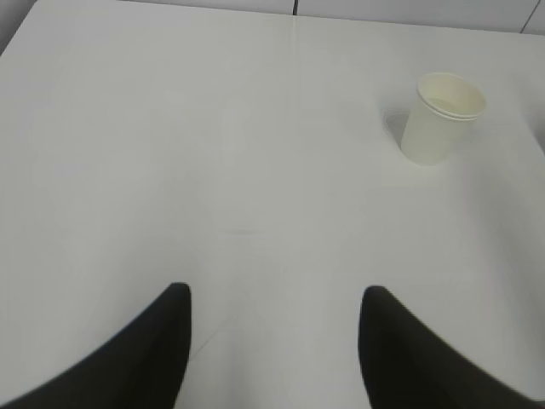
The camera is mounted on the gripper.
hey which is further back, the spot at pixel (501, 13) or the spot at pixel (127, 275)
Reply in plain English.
Seen from the camera, of the spot at pixel (501, 13) and the spot at pixel (127, 275) the further one is the spot at pixel (501, 13).

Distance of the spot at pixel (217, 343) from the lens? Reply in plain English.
By my estimate, the spot at pixel (217, 343) is 33 centimeters from the camera.

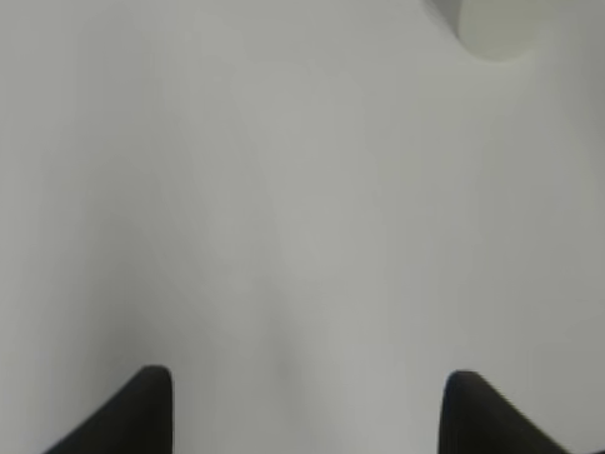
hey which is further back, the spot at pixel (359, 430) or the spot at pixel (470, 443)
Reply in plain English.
Seen from the camera, of the spot at pixel (359, 430) and the spot at pixel (470, 443) the further one is the spot at pixel (359, 430).

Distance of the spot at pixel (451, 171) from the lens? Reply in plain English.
By my estimate, the spot at pixel (451, 171) is 39 centimeters from the camera.

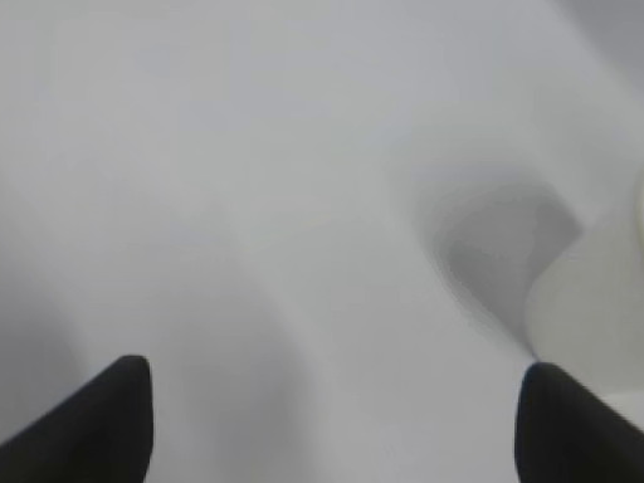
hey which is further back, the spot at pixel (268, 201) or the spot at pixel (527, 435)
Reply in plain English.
Seen from the camera, of the spot at pixel (268, 201) and the spot at pixel (527, 435) the further one is the spot at pixel (268, 201).

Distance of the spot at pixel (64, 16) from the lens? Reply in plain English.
By my estimate, the spot at pixel (64, 16) is 26 centimeters from the camera.

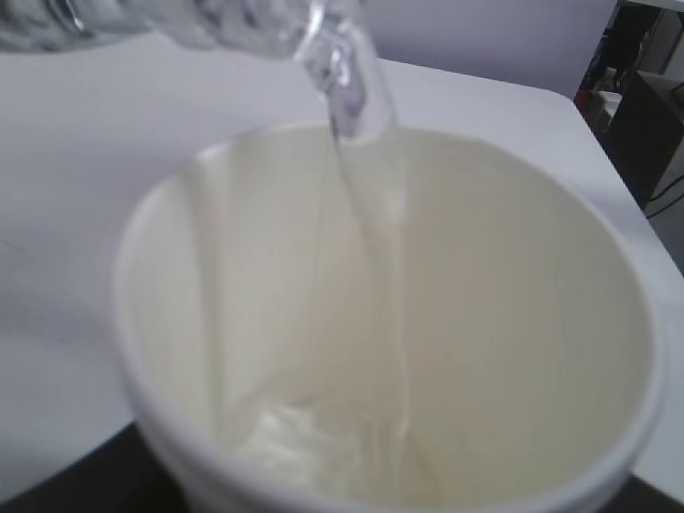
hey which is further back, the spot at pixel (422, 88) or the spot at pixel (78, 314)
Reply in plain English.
Seen from the camera, of the spot at pixel (422, 88) and the spot at pixel (78, 314) the further one is the spot at pixel (422, 88).

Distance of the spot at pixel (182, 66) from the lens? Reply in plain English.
By my estimate, the spot at pixel (182, 66) is 50 centimeters from the camera.

